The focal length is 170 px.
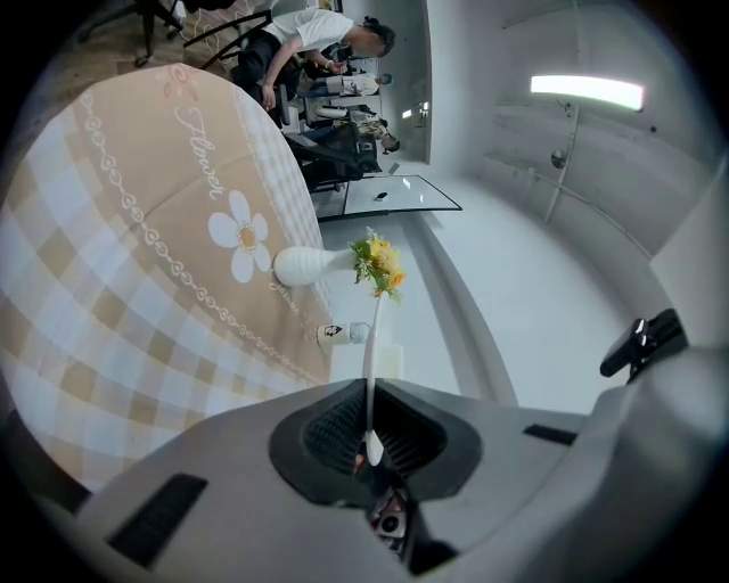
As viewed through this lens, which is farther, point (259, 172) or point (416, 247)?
point (416, 247)

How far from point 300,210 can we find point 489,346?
0.972 metres

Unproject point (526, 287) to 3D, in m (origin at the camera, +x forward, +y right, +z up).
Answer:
(0.793, 0.941, 0.019)

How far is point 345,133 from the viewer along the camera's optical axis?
1.178 m

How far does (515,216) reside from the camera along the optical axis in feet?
4.650

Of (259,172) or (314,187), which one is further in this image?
(314,187)

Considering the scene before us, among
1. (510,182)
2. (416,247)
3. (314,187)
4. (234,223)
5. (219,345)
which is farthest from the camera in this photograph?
(510,182)

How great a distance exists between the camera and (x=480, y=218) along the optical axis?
1377 millimetres

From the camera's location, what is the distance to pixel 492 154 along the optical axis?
200.4 centimetres

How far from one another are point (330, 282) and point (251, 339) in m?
0.872

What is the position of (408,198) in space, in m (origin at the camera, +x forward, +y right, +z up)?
(1.309, 0.350, 0.766)

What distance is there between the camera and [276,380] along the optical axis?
340mm

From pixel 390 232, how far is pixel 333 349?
1.170 metres

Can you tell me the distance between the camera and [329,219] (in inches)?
46.03

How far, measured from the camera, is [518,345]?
586 millimetres

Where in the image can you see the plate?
(371, 364)

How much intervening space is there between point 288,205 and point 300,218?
0.320ft

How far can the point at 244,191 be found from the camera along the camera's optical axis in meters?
0.287
